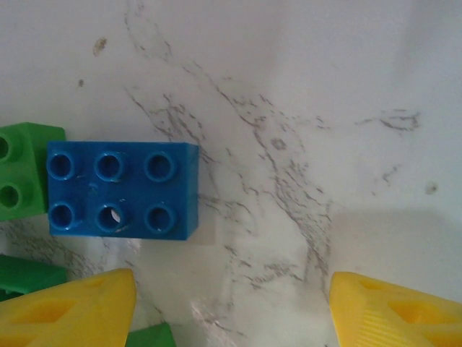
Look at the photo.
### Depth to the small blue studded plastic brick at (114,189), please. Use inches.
About 3.5 in.

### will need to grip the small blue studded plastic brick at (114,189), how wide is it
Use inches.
About 1.2 in.

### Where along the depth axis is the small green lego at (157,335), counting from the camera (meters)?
About 0.108 m.

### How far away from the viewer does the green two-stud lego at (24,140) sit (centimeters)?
About 9.3 cm.

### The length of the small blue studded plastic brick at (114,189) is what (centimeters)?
About 4.9 cm.

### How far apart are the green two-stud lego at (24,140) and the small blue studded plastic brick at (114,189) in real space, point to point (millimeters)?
About 35 mm.

